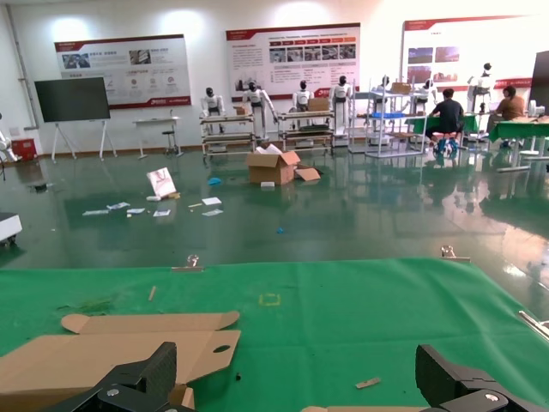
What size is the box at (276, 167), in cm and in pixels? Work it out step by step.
Physical size ≈ 58.4 cm
Opposite edges: (249, 169), (294, 167)
Size in the image = √((294 - 249)² + (169 - 167)²) = 45 px
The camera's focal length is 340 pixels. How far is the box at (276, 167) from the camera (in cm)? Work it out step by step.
Distance from the camera = focal length × physical size / size in the image = 340 × 58.4 / 45 = 441.2 cm
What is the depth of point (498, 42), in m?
5.795
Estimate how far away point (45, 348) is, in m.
0.493
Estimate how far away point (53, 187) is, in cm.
475.9
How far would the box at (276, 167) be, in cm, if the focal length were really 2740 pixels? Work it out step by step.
Distance from the camera = focal length × physical size / size in the image = 2740 × 58.4 / 45 = 3555.9 cm
